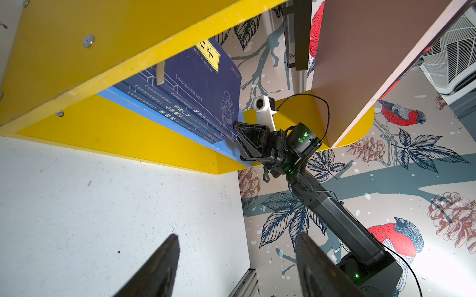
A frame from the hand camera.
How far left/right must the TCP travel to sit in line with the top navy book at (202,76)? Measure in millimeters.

44 millimeters left.

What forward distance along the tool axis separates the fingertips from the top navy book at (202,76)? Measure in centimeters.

17.9 centimeters.

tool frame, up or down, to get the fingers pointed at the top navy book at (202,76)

Up.

